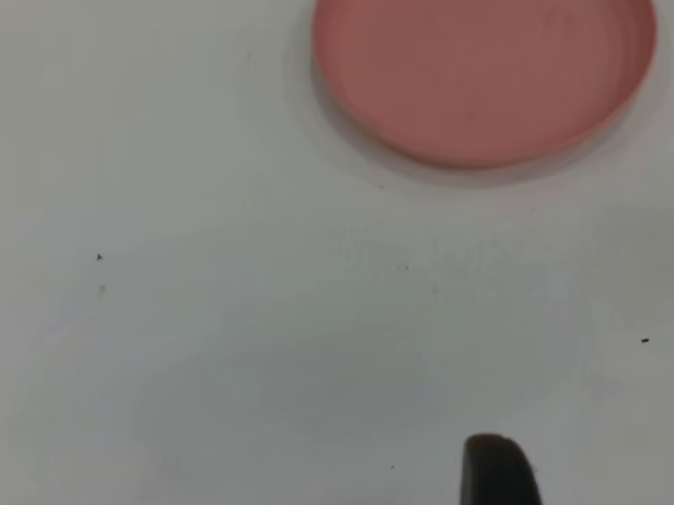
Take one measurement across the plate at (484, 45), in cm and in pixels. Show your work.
True span: about 19.7 cm
Opposite edges: (313, 52), (652, 52)
Apparent span = 652 - 313 = 339 px
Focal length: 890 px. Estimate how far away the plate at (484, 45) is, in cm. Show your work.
Depth = focal length * true span / apparent span = 890 * 19.7 / 339 = 51.7 cm
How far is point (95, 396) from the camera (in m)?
0.463
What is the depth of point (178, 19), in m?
0.576
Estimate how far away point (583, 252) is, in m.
0.479
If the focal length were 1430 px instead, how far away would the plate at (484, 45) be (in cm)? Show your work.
Depth = focal length * true span / apparent span = 1430 * 19.7 / 339 = 83.1 cm
